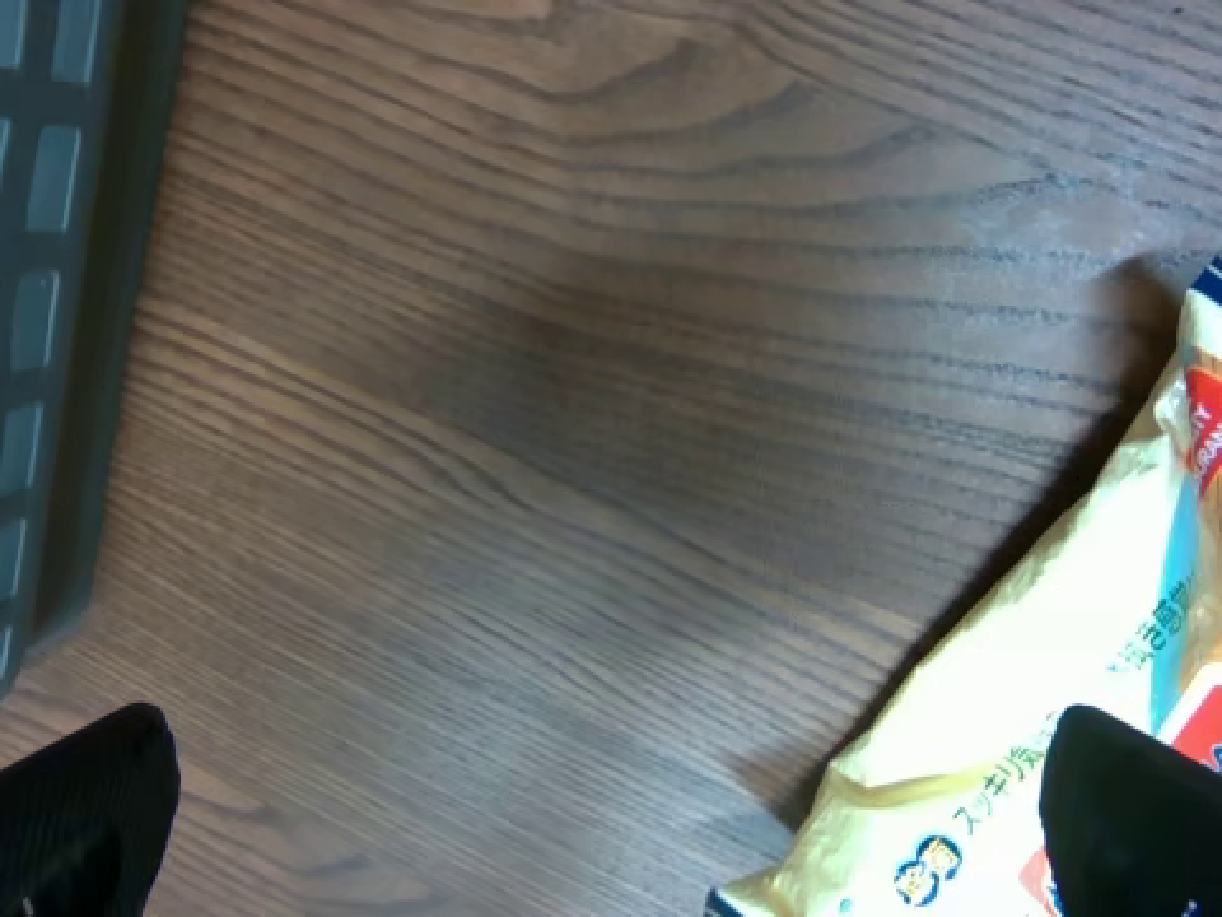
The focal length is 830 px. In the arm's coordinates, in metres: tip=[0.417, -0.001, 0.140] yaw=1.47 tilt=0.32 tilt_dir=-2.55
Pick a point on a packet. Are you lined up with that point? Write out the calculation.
Packet: at (1197, 610)
Going straight down, the gripper lands at: (698, 473)
Offset right in the picture ≈ 0.119 m
Offset up in the picture ≈ -0.019 m
Picture right, in the arm's axes = (cos(yaw), sin(yaw)) = (cos(1.47), sin(1.47)) = (0.101, 0.995)
Picture up, in the arm's axes = (-sin(yaw), cos(yaw)) = (-0.995, 0.101)
Move = offset right × picture right + offset up × picture up = 0.119 × (0.101, 0.995) + (-0.019) × (-0.995, 0.101) = (0.031, 0.116) m
New position = tip + move = (0.417, -0.001) + (0.031, 0.116) = (0.448, 0.115) m
Distance to move = √(0.031² + 0.116²) = 0.120 m
Lined up (within 0.02 m)? 0.120 ≥ 0.02, so no
